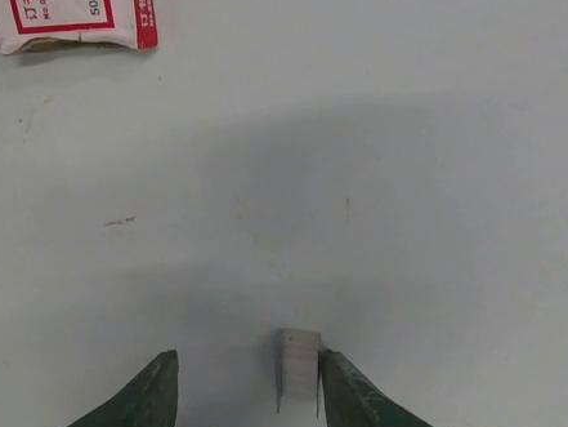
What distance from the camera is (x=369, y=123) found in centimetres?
12.8

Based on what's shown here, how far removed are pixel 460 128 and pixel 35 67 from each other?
0.12 meters

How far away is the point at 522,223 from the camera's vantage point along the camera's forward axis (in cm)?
13.8

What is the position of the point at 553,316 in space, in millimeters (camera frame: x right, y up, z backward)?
(79, -30, -154)

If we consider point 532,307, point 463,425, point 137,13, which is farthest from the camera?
point 463,425

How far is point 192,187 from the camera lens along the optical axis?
0.15 meters

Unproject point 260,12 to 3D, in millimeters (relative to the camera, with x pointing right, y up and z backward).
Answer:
(-6, 48, -117)

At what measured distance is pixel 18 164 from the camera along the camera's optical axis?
0.16 metres

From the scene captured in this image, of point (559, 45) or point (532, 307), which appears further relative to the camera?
point (532, 307)

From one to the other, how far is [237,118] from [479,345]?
10.5 cm

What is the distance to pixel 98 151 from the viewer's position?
0.15 meters

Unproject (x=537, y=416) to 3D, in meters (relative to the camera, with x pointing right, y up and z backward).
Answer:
(0.086, -0.069, -0.180)

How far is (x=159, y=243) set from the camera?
0.540 ft

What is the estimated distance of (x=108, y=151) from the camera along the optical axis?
0.15 meters

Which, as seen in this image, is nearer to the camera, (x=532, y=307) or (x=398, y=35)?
(x=398, y=35)

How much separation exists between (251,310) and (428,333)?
0.191 ft

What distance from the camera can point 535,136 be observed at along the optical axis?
0.12m

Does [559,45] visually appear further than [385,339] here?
No

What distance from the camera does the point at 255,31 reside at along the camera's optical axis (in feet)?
0.39

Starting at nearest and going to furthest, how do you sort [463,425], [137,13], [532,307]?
[137,13] → [532,307] → [463,425]

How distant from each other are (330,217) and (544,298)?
6.6 cm

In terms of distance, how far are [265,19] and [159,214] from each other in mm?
71

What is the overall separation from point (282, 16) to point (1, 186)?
11.2 cm
